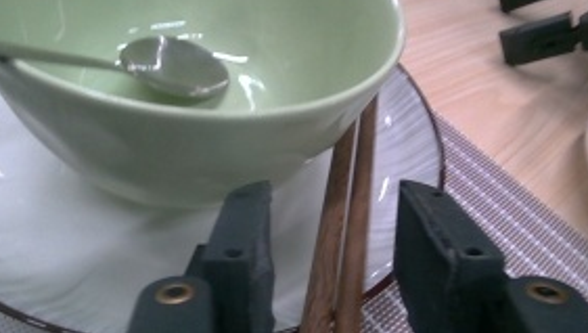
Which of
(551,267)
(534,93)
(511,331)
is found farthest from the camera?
(534,93)

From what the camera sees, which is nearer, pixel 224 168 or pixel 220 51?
pixel 224 168

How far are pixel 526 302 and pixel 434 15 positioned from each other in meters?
0.287

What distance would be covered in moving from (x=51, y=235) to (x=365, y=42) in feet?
0.382

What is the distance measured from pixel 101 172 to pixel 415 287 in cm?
8.1

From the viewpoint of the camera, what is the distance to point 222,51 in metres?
0.195

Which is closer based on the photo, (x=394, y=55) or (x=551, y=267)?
(x=394, y=55)

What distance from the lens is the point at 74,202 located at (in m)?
0.147

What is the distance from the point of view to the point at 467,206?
0.654ft

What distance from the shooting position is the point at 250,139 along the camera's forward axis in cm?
10.1

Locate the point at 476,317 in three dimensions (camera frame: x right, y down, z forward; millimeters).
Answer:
(30, 25, 74)

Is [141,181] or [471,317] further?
[141,181]

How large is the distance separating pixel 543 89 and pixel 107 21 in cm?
25.3

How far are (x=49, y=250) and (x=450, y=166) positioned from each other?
6.69 inches

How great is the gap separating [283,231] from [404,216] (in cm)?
7.7

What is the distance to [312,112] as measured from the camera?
0.333 feet

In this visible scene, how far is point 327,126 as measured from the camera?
0.114 m

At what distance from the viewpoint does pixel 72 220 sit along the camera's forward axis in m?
0.142

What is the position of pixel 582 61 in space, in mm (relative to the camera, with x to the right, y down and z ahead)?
(205, -74, 325)

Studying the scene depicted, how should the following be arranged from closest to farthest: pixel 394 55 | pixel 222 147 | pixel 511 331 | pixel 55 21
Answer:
pixel 511 331
pixel 222 147
pixel 394 55
pixel 55 21

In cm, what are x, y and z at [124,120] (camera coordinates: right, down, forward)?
(-3.4, -0.9, 9.2)

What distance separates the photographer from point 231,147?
0.335 feet

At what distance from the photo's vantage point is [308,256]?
0.520 ft
